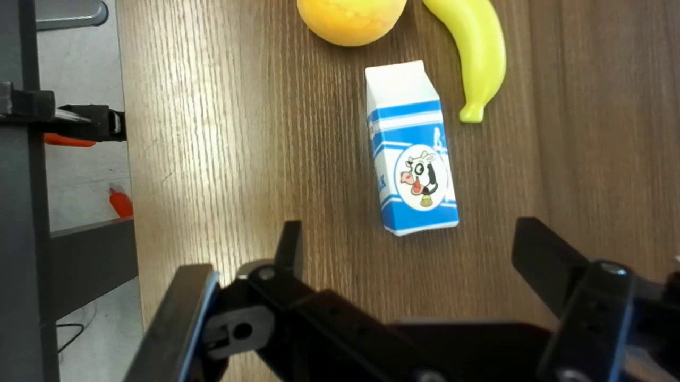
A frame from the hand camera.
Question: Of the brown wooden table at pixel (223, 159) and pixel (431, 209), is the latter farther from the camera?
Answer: no

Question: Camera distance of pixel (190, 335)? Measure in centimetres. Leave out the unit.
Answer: 9

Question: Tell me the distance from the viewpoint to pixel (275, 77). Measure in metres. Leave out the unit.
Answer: 0.27

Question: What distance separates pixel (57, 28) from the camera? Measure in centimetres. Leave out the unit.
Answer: 100

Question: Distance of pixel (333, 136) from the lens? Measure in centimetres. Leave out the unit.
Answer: 27

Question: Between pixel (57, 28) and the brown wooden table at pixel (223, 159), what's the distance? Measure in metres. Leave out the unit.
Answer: 1.06

